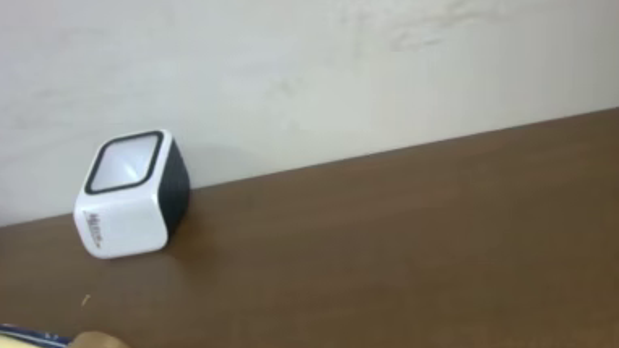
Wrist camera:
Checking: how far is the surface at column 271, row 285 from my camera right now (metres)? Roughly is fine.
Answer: I'd estimate 0.44 metres.
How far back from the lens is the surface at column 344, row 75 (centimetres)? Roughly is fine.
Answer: I'd estimate 59 centimetres.
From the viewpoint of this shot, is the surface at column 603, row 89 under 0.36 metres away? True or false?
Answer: false
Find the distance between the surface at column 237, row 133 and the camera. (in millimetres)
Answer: It's roughly 635 millimetres from the lens.
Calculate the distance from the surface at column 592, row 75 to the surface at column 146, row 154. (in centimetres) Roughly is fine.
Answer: Around 49 centimetres.
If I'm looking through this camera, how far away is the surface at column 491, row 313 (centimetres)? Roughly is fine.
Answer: 34 centimetres or so.
